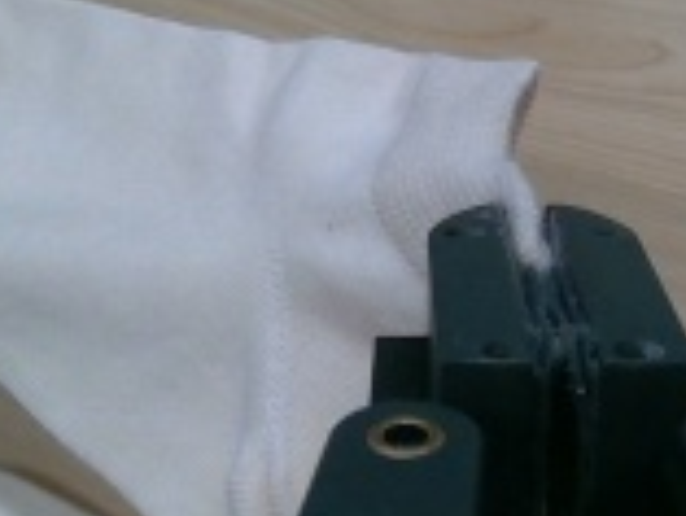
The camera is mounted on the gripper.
Less than 20 centimetres from the camera: is that where the spot at pixel [478, 19] is? Yes or no?
no
Seen from the camera, which is farther off, the spot at pixel [404, 24] or the spot at pixel [648, 203]?
the spot at pixel [404, 24]
Now determine: the spot at pixel [111, 115] or the spot at pixel [356, 2], which is farther from the camera?
the spot at pixel [356, 2]
Range to the spot at pixel [666, 461]? Measure in centimetres. A rough figure will do. Write numbers in words.
eight centimetres
